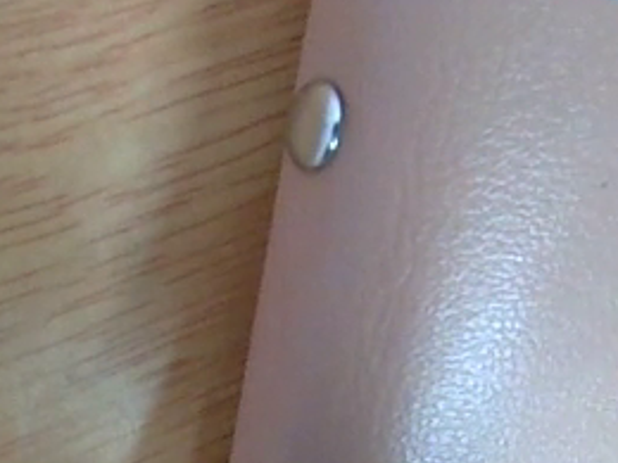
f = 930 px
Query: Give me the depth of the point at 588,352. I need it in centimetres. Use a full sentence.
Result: The distance from the camera to the point at 588,352 is 8.3 centimetres.
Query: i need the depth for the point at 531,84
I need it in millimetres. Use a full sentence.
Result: In this image, the depth of the point at 531,84 is roughly 70 millimetres.
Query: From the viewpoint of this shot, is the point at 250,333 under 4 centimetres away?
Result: No
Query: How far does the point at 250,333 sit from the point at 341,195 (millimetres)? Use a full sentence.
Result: A string stretched from the point at 341,195 to the point at 250,333 would measure 20 millimetres.
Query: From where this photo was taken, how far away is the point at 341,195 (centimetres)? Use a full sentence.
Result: From the lens, the point at 341,195 is about 7.2 centimetres away.
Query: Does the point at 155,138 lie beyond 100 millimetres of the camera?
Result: No
